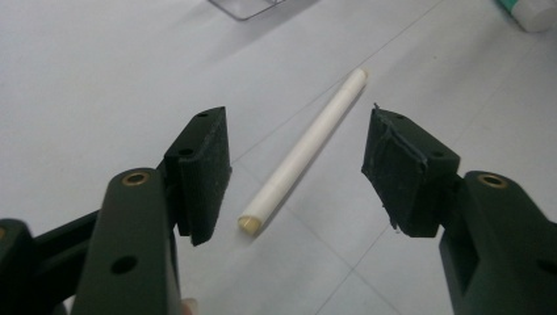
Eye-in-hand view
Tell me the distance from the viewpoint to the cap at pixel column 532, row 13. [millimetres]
about 248 millimetres
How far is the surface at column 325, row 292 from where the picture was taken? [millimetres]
about 142 millimetres
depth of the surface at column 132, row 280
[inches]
about 2.0 inches
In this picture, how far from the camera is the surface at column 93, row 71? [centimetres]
about 21.9 centimetres
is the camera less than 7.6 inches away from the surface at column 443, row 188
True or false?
true
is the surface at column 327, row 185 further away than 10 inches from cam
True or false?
false
